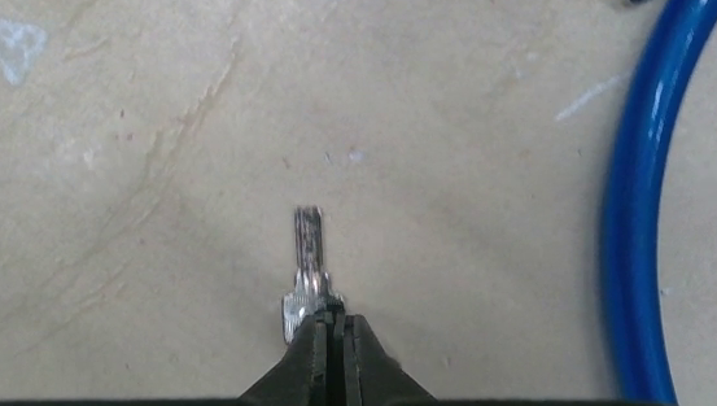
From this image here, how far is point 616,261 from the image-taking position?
0.14 meters

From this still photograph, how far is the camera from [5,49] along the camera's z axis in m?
0.15

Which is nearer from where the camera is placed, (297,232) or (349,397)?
(349,397)

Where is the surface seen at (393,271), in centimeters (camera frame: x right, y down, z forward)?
(1.0, 1.9, 15.8)

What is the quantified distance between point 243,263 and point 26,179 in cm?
6.7

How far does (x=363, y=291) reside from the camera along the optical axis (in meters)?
0.16

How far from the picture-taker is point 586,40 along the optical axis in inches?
5.70

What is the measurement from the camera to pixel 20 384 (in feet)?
0.56

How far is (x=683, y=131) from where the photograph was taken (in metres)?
0.15

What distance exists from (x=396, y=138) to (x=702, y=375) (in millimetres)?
109

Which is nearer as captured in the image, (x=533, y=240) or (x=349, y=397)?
(x=349, y=397)

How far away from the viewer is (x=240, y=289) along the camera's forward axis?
161 millimetres

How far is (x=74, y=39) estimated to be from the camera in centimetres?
15.1

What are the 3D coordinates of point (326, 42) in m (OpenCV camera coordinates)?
(-0.009, -0.042, 0.148)

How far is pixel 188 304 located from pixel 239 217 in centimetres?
3.1

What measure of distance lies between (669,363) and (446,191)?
8.0 cm
